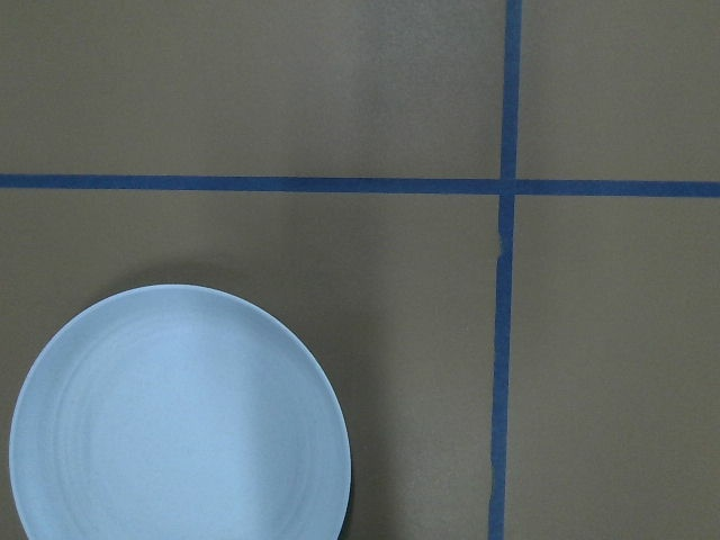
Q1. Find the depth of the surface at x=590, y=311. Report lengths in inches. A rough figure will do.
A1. 13 inches

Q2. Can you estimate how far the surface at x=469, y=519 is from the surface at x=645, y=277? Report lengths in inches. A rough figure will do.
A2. 8 inches

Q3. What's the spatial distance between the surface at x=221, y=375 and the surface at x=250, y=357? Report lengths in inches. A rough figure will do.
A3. 1 inch

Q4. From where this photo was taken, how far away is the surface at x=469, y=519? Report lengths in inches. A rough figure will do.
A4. 14 inches

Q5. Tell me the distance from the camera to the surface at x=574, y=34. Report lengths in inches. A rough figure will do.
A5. 13 inches

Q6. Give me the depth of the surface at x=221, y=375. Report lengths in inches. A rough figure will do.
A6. 14 inches

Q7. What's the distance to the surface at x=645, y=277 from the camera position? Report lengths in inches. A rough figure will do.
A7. 13 inches

